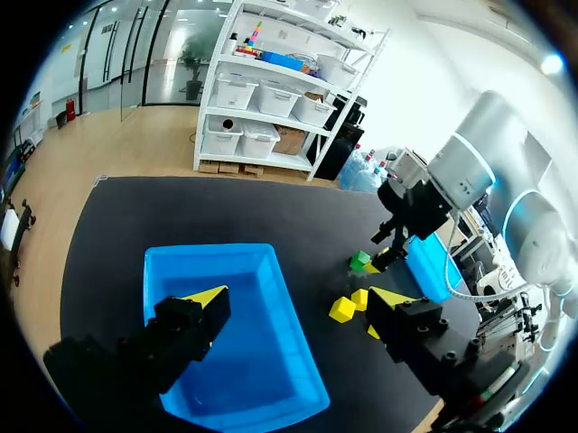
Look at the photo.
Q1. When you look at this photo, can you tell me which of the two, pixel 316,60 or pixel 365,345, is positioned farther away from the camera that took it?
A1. pixel 316,60

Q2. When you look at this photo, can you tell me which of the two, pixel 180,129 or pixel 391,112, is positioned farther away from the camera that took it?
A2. pixel 391,112

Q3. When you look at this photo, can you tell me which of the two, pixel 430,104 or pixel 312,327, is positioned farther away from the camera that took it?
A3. pixel 430,104

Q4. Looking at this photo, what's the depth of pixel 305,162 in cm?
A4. 181

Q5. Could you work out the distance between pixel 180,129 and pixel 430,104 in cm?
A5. 362

